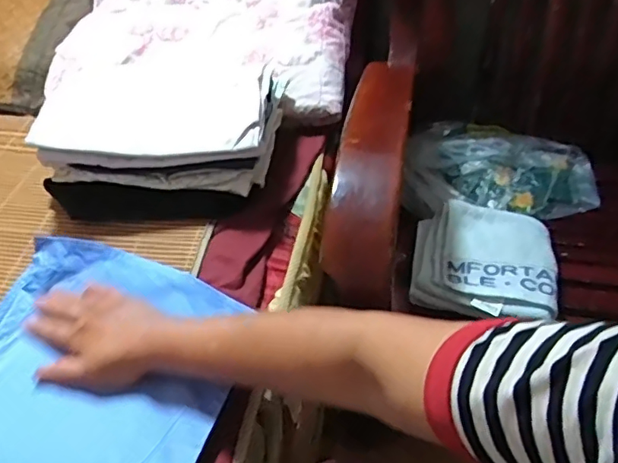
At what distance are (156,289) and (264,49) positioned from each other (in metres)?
0.406

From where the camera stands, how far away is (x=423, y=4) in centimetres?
92.8

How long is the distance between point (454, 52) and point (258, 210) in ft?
1.721

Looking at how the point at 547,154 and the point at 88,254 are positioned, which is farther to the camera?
the point at 547,154

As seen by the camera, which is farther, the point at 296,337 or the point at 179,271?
the point at 179,271

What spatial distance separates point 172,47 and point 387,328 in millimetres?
648

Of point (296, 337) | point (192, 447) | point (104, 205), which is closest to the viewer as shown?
point (296, 337)

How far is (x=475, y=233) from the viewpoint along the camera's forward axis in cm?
77.8

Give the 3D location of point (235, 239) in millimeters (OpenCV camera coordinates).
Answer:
(-84, 9, 654)

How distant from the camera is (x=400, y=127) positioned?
2.142ft

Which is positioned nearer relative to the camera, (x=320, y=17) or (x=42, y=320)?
(x=42, y=320)

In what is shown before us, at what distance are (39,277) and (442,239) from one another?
496mm

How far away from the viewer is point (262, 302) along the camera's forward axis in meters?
0.628

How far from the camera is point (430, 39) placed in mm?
983

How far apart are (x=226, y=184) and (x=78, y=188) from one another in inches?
7.43

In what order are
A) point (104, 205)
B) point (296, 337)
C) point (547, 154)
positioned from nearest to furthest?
point (296, 337), point (104, 205), point (547, 154)

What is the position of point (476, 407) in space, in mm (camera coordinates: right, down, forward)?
(95, 100, 324)

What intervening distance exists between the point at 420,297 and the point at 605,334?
441 mm

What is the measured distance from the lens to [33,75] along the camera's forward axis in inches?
35.75

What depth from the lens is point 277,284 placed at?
649 millimetres

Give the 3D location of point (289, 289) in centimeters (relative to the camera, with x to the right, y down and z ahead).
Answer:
(-2.2, 6.5, 63.8)

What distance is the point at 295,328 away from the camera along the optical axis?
0.446 meters

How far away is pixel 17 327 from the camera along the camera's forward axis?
608mm
